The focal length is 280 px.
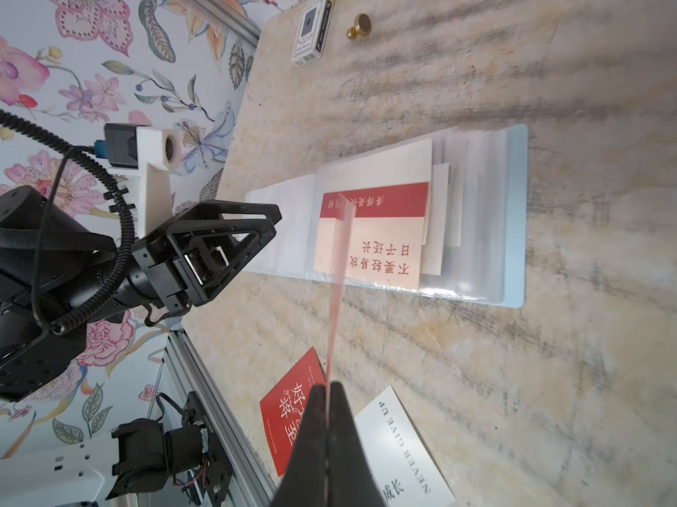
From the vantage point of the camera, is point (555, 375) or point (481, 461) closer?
point (555, 375)

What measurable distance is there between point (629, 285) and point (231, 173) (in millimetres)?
645

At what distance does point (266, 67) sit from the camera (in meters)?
0.595

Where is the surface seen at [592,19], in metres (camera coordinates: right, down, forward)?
(0.201, -0.173, 0.229)

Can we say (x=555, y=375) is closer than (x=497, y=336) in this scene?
Yes

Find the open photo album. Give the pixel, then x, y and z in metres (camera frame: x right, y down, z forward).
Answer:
(515, 220), at (0.146, -0.026, 0.244)

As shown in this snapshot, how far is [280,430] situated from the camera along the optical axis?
39.2cm

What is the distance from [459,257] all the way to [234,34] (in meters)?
0.737

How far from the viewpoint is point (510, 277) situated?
0.784ft

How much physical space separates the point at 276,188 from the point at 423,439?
39.3 cm

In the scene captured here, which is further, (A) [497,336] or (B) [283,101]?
(B) [283,101]

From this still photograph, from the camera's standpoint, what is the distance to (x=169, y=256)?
21.5 cm

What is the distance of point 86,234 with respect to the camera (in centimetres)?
21.5

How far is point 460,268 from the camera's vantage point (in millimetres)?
250

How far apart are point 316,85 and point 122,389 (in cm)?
80.6

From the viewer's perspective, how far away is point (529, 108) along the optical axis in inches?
9.84

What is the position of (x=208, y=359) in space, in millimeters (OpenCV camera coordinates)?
(-265, 199, 566)

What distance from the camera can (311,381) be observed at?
1.204ft
